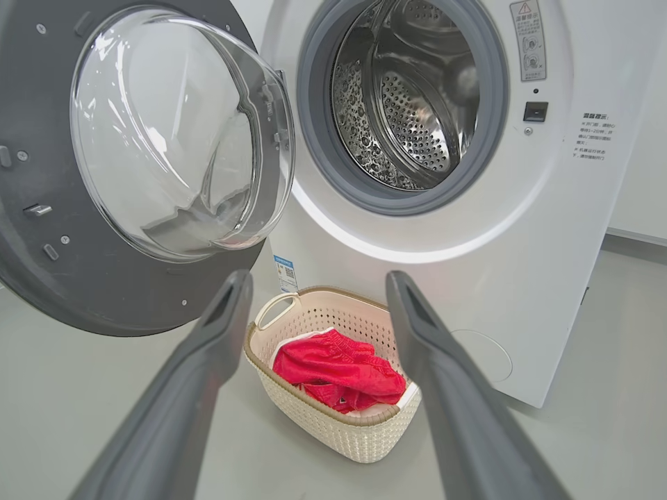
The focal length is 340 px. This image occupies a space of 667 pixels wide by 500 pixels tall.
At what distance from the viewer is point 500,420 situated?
2.46 inches

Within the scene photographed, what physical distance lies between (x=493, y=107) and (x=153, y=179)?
14.47 inches

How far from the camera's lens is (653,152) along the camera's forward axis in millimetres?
767

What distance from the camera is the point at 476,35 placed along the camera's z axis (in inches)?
14.47

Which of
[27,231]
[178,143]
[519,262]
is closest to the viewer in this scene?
[27,231]

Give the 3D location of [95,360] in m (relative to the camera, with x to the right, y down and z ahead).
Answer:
(-0.539, 0.248, 0.705)

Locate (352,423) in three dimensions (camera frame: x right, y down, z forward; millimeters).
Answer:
(24, 221, 419)

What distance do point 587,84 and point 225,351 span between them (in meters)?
0.409

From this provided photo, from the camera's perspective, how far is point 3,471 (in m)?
0.476

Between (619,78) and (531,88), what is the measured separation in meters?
0.074

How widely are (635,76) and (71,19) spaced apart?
479 millimetres

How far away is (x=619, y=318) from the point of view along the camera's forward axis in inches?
28.42

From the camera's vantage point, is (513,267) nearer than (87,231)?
No

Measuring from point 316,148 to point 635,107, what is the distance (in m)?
0.387

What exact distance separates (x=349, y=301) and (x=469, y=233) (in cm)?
23.9

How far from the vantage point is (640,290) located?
31.22 inches

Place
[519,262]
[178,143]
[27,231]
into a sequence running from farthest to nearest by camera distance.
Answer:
[519,262] > [178,143] > [27,231]

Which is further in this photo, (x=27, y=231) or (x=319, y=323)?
(x=319, y=323)

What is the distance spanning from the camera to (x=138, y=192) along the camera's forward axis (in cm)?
31.6

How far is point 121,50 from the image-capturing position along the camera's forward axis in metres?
0.293

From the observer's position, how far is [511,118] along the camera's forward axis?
40.1 centimetres

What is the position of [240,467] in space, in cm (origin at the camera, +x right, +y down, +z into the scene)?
(-14.5, 33.9, 49.4)

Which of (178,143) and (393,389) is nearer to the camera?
(178,143)
